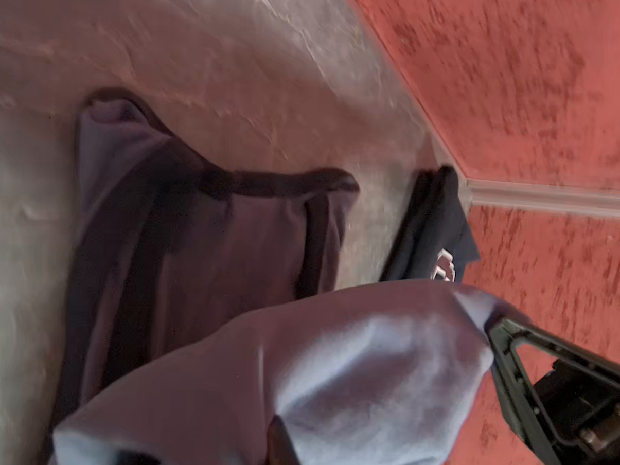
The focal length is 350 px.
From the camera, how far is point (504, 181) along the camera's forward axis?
27.84 inches

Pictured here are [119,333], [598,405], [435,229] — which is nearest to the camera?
[119,333]

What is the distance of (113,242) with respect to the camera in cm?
15.7

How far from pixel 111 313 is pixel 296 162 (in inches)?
6.51

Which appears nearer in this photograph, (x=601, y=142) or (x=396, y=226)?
(x=396, y=226)

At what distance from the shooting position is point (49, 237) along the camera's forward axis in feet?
0.445

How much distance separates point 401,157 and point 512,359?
0.248 metres

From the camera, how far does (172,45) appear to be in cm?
17.0

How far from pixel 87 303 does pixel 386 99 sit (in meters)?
0.326

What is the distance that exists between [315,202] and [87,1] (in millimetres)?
197

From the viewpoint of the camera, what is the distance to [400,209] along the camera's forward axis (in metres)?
0.451

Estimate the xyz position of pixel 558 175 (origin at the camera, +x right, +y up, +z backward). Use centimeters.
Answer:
(37.9, 8.3, -62.2)

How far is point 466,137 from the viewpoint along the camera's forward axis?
0.557 m

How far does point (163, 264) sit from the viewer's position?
18.1cm

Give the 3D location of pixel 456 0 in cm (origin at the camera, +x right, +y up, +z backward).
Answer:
(11.5, 17.6, -30.8)

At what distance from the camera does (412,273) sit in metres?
0.447

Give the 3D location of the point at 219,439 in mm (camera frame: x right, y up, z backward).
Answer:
(-21, -45, -76)

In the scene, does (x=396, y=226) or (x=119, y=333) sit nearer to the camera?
(x=119, y=333)

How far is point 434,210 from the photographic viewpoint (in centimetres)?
45.1

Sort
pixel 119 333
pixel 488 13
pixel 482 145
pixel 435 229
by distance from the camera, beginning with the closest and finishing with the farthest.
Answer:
pixel 119 333 < pixel 488 13 < pixel 435 229 < pixel 482 145

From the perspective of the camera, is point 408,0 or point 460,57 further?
point 460,57

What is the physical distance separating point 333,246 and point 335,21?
16.9 cm

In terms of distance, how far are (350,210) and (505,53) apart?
194 mm
